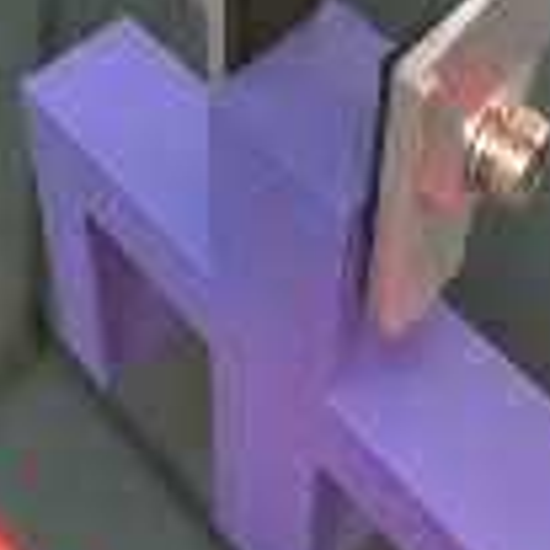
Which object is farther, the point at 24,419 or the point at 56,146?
the point at 24,419

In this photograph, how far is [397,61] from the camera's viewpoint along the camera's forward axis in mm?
120

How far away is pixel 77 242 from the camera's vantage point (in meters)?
0.216

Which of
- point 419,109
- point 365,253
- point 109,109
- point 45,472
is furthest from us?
point 45,472

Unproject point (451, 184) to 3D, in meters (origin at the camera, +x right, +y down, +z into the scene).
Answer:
(0.025, -0.010, 0.121)

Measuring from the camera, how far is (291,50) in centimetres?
15.5

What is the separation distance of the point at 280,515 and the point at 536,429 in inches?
2.55

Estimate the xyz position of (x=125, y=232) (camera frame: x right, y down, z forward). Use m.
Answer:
(-0.034, -0.007, 0.193)

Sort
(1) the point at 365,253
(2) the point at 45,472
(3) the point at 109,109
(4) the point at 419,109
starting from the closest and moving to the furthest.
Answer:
(4) the point at 419,109
(1) the point at 365,253
(3) the point at 109,109
(2) the point at 45,472

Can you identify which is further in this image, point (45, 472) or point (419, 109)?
point (45, 472)

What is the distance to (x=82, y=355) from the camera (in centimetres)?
24.9

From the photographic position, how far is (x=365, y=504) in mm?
162

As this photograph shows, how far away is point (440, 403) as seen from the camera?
6.22 inches

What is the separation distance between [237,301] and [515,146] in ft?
0.223

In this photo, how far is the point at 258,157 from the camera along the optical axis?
0.144 m

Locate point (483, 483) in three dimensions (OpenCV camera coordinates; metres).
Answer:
(0.038, 0.028, 0.149)

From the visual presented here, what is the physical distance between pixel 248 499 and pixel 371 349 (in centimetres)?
5.7

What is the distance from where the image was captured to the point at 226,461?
8.08 inches

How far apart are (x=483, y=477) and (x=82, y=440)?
8.15 inches

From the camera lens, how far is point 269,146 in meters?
0.141

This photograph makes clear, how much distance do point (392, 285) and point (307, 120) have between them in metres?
0.027
